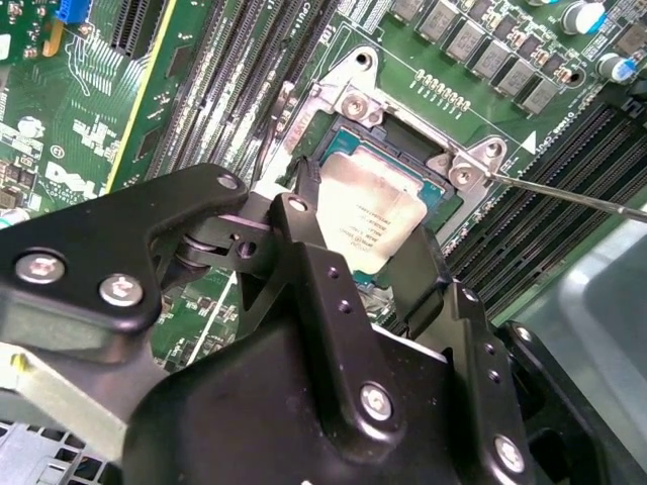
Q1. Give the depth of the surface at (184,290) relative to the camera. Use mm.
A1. That's 187 millimeters.

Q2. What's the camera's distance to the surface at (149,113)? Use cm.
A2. I'd say 12.0 centimeters.

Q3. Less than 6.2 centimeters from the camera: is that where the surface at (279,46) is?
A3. no

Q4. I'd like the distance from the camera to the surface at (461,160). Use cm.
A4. About 14.3 centimeters.

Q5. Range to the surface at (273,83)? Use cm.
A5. 13.5 centimeters.

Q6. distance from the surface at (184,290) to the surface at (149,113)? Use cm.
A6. Estimated: 9.2 centimeters.

